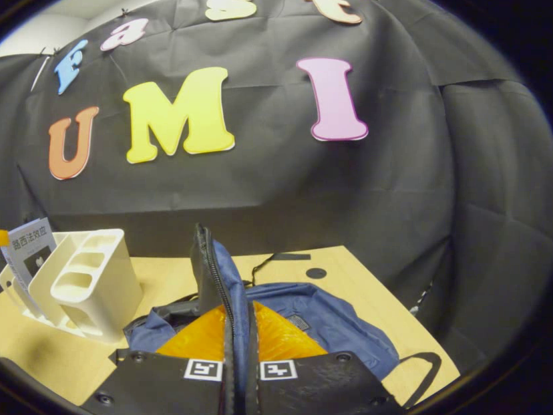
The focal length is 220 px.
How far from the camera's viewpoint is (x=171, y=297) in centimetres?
43.2

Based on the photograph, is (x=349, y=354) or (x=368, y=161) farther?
(x=368, y=161)

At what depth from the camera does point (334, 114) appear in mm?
536

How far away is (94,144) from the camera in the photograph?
1.781ft

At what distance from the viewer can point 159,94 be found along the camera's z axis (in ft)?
1.741

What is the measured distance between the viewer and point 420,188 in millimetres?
595

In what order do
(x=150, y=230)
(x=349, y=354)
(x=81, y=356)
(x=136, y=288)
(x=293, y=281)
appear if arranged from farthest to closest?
(x=150, y=230), (x=293, y=281), (x=136, y=288), (x=81, y=356), (x=349, y=354)

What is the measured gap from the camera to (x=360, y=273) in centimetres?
55.0

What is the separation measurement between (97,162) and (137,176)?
7.69 inches

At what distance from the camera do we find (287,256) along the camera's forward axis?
0.662m

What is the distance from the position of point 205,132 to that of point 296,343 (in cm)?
60.8

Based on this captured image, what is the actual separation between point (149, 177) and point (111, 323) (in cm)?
48.8

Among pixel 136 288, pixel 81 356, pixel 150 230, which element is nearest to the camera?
pixel 81 356

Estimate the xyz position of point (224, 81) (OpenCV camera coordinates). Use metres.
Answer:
(-0.129, -0.424, 0.535)

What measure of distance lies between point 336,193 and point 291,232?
0.187m

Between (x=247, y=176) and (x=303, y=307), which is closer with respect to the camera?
(x=303, y=307)

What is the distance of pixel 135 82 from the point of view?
1.689 ft

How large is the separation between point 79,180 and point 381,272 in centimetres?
115.0

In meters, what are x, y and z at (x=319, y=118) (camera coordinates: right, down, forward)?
(0.125, -0.271, 0.543)

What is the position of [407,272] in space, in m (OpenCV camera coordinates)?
(0.490, 0.249, 0.664)

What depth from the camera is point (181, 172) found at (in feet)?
1.908

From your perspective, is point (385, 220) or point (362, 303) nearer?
point (362, 303)

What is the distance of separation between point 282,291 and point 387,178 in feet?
1.567
